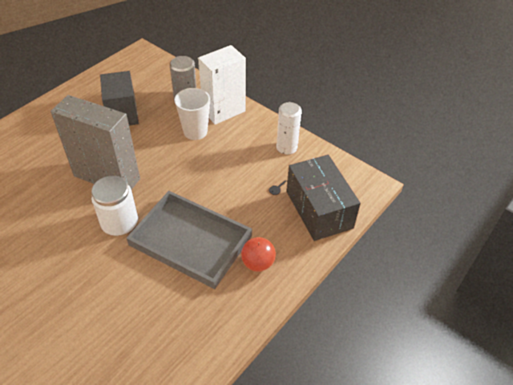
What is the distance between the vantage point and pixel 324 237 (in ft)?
3.91

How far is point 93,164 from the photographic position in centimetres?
122.5

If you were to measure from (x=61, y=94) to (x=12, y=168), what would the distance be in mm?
290

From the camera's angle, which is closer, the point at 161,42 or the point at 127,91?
the point at 127,91

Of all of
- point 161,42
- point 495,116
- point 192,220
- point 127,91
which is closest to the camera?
point 192,220

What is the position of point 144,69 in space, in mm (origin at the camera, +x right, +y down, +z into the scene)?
(-333, -366, 1583)

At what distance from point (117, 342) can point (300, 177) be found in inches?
20.25

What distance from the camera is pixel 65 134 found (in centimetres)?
118.3

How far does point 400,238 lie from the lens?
7.664 ft

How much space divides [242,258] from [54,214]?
1.504 feet

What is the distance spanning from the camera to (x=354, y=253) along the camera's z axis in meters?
2.28

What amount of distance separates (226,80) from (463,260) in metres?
1.45

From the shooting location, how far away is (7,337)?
1029 mm

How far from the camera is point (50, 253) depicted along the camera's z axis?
3.788ft

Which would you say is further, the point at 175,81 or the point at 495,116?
the point at 495,116

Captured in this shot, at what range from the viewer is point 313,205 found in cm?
113.5

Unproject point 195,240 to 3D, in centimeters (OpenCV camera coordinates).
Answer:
(-13.6, 10.6, 118.1)
